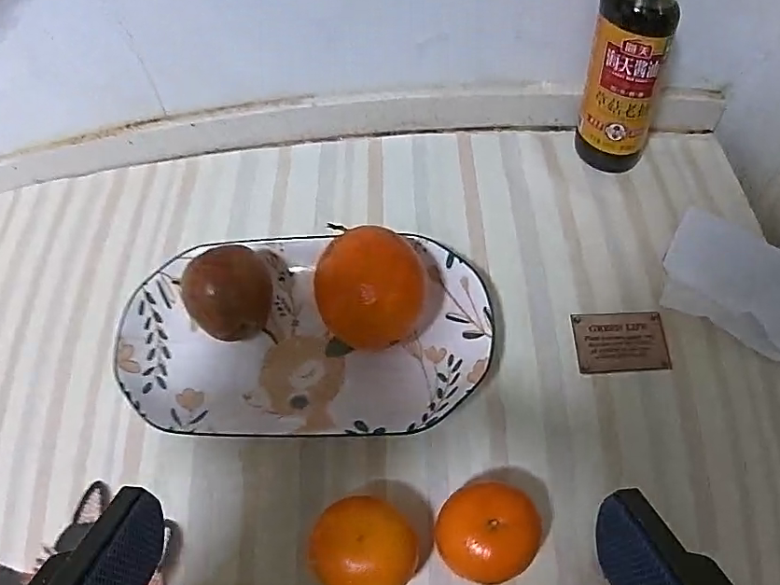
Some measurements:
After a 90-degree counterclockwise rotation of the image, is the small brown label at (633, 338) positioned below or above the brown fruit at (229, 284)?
above
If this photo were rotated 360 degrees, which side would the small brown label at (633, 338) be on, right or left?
right
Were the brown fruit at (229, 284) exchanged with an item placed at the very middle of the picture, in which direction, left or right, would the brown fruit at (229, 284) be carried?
right
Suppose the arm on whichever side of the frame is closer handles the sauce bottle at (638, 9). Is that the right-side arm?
yes
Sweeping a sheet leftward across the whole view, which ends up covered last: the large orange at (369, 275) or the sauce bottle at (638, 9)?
the large orange
